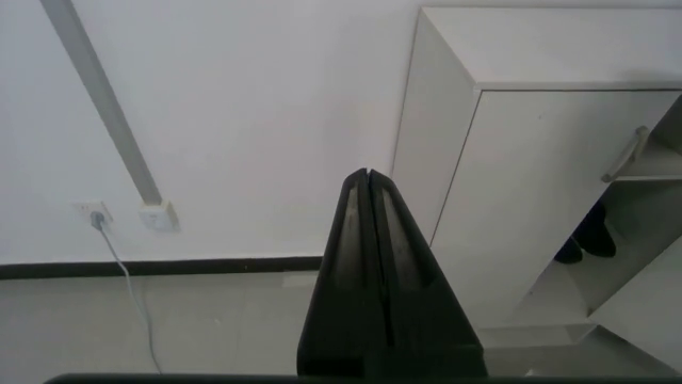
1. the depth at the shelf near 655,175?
Approximately 52.4 centimeters.
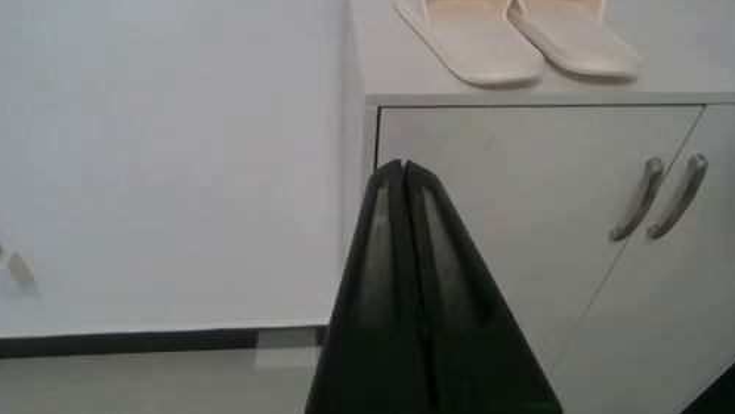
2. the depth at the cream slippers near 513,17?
Approximately 36.0 centimeters.
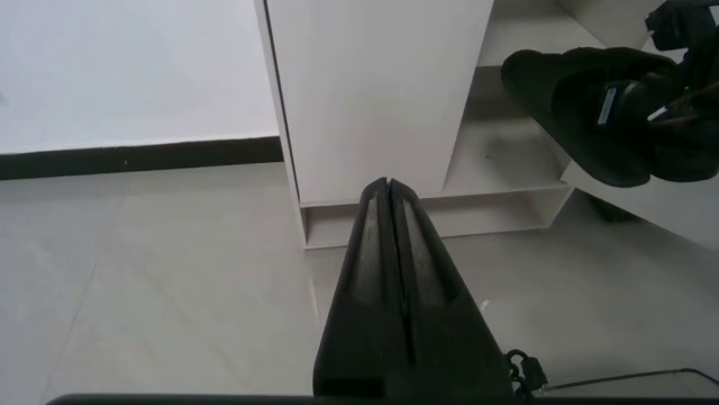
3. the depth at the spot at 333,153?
Approximately 47.4 centimeters.
